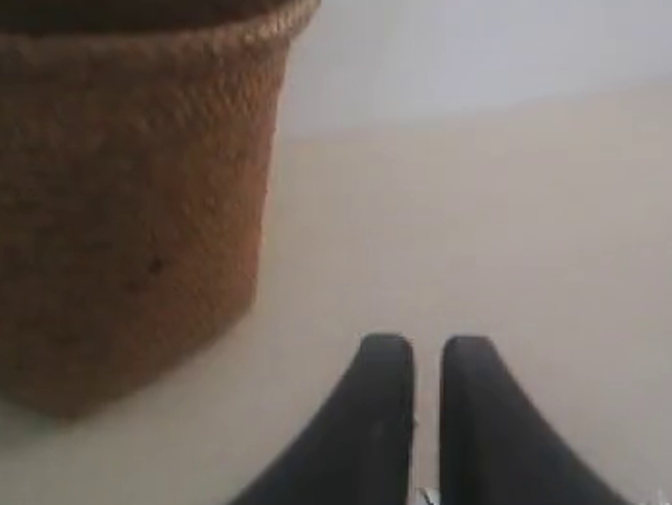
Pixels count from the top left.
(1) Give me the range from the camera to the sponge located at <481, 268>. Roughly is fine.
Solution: Not found.
